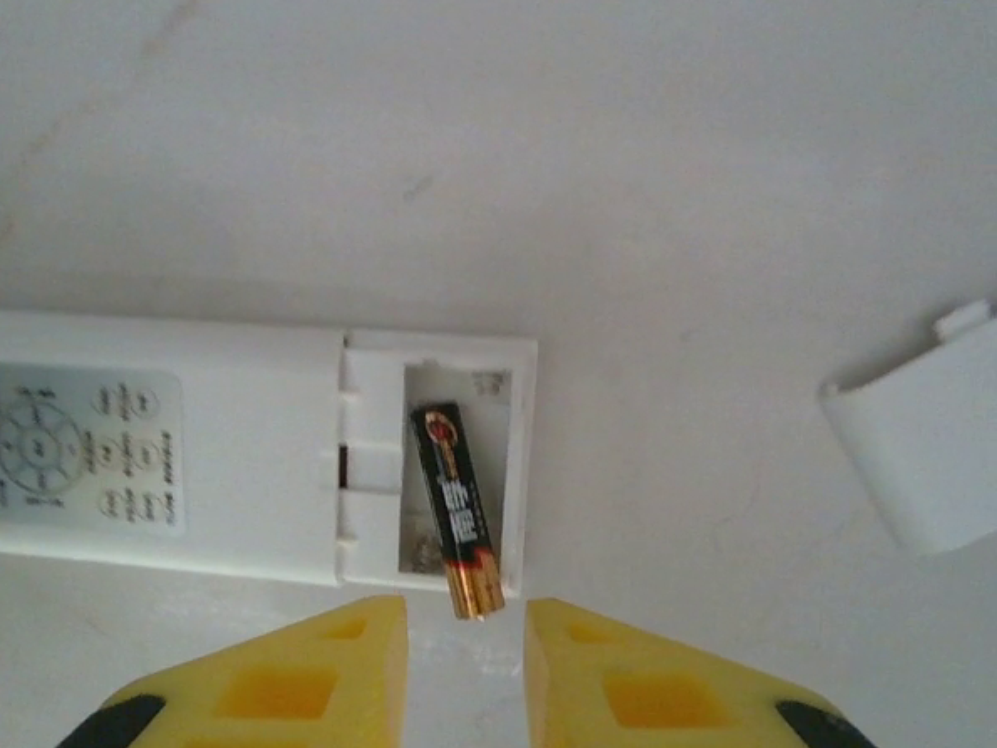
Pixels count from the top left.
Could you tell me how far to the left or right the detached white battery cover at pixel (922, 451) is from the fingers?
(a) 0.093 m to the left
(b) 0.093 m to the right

(b)

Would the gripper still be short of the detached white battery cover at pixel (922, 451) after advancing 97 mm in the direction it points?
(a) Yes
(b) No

(b)

